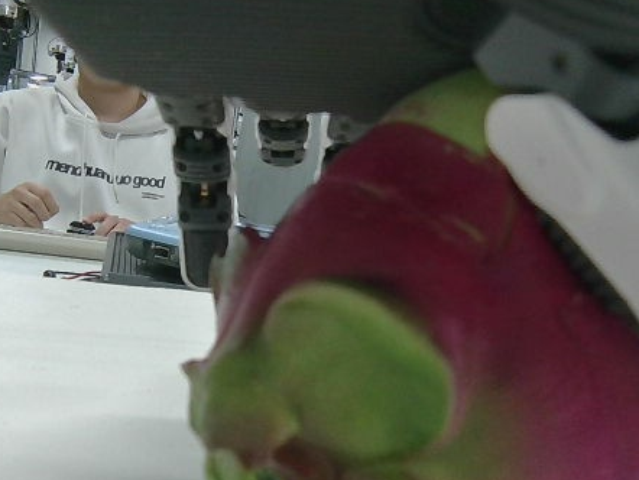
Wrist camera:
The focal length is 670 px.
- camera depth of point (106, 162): 50.7 in.
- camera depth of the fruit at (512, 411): 3.7 in.
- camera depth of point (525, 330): 3.5 in.
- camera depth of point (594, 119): 3.1 in.
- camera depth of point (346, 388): 3.5 in.
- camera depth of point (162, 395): 10.8 in.
